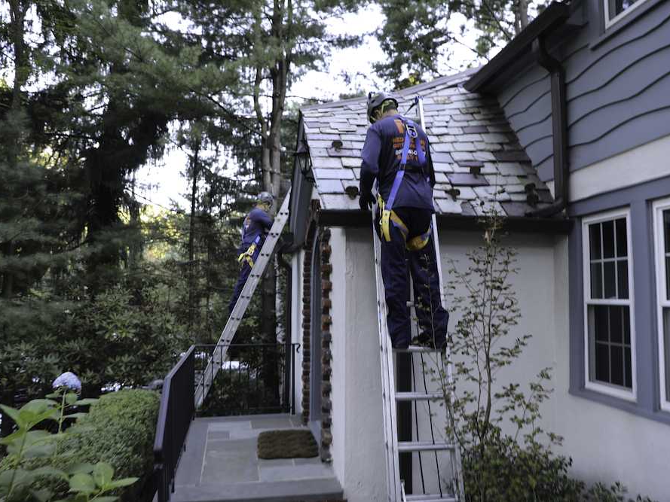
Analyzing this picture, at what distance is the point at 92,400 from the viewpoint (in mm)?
2493

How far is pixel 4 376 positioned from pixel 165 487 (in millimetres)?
6439

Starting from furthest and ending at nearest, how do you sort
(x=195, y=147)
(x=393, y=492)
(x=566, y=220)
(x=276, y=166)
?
(x=195, y=147) > (x=276, y=166) > (x=566, y=220) > (x=393, y=492)

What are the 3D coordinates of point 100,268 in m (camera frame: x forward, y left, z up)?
(11.28, 4.89, -0.36)

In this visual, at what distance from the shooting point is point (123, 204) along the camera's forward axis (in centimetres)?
1320

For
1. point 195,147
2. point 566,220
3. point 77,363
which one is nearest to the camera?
point 566,220

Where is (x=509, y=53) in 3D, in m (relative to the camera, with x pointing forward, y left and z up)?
(5.68, -1.87, 2.13)

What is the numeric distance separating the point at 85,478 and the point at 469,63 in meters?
16.3

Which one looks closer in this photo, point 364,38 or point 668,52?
point 668,52

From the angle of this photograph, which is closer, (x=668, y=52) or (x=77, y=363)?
(x=668, y=52)

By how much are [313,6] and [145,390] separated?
8339 millimetres

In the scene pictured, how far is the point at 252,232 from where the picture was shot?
8.39 metres

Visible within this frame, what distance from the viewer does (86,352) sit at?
30.0 ft

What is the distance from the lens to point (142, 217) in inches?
583

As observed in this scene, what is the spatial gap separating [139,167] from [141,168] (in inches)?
7.1

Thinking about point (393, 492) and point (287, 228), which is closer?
point (393, 492)

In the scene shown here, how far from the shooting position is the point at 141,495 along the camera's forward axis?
4.85m

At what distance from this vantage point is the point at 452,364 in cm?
462

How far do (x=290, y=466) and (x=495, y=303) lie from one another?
2.67 metres

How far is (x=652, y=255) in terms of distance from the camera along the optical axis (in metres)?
3.98

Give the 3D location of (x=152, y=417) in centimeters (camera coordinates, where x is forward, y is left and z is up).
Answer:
(587, 199, -182)

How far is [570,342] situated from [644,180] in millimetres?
1606

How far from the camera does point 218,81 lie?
10234 mm
